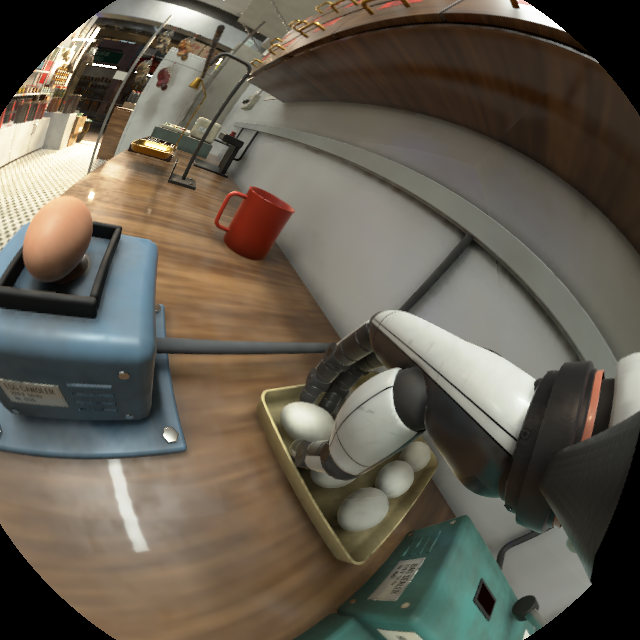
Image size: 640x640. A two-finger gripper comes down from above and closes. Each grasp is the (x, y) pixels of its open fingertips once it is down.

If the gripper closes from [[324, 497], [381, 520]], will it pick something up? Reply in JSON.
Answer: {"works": true}

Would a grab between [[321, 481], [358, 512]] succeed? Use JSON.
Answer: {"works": false, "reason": "finger_hits_object"}

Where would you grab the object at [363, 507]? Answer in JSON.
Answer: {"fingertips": [[333, 490], [375, 527]]}

